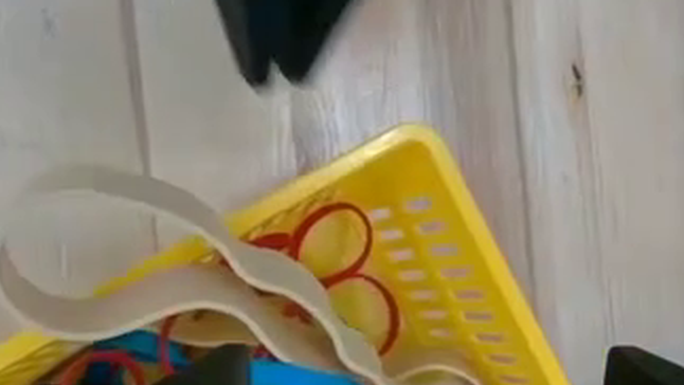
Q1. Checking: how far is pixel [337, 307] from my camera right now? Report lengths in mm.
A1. That's 213 mm.

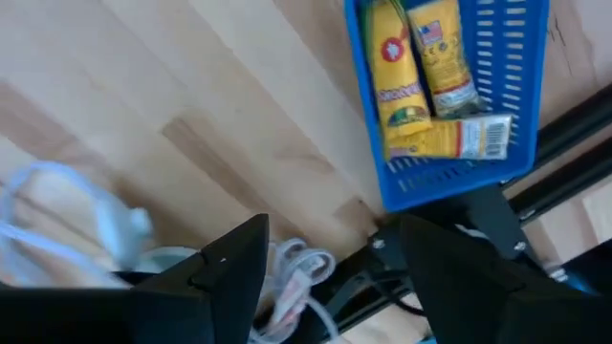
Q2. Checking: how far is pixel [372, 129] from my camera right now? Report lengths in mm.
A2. That's 200 mm.

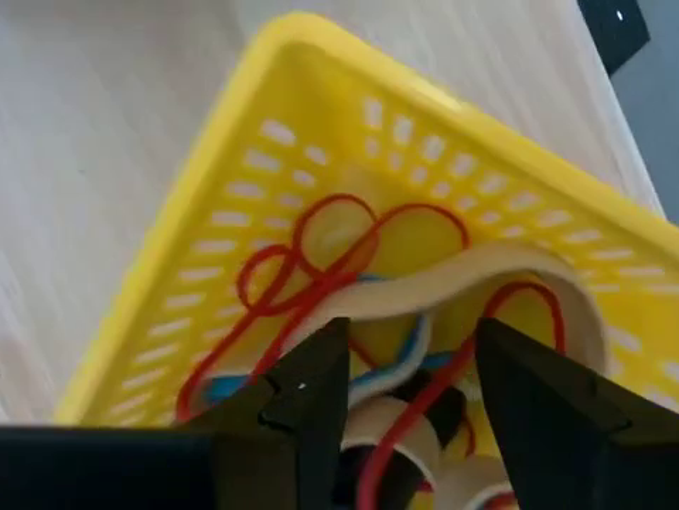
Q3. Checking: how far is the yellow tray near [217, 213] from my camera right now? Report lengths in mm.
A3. That's 101 mm.

